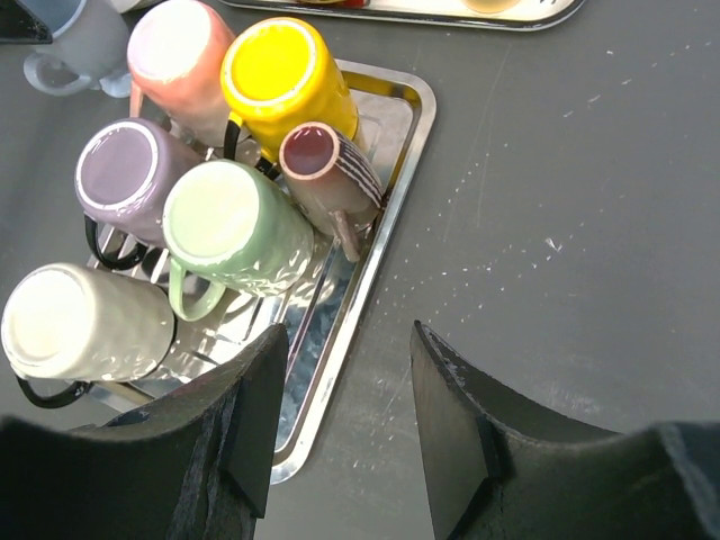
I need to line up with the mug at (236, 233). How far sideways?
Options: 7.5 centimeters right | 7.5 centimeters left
7.5 centimeters left

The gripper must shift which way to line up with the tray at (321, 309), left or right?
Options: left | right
left

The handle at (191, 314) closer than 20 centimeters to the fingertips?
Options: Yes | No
No

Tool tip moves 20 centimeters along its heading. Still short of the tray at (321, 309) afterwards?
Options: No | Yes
No

